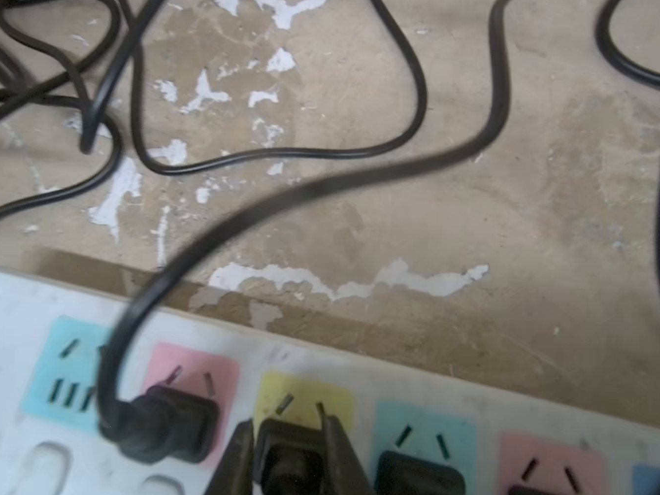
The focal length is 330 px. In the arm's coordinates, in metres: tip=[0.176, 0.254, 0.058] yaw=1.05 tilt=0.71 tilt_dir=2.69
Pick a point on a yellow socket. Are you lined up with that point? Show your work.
Yellow socket: pixel (304, 390)
Going straight down, the gripper lands at: (285, 439)
Offset right in the image ~ 0.005 m
Offset up in the image ~ 0.010 m
Image right, in the arm's axes = (cos(yaw), sin(yaw)) = (cos(1.05), sin(1.05)) = (0.498, 0.867)
Image up, in the arm's axes = (-sin(yaw), cos(yaw)) = (-0.867, 0.498)
Move = offset right * image right + offset up * image up = 0.005 * (0.498, 0.867) + 0.010 * (-0.867, 0.498) = (-0.006, 0.009) m
Goal = tip + move = (0.176, 0.254) + (-0.006, 0.009) = (0.170, 0.263) m
Distance to move = sqrt((-0.006)**2 + 0.009**2) = 0.011 m
Lined up (within 0.02 m)? 0.011 < 0.02, so yes
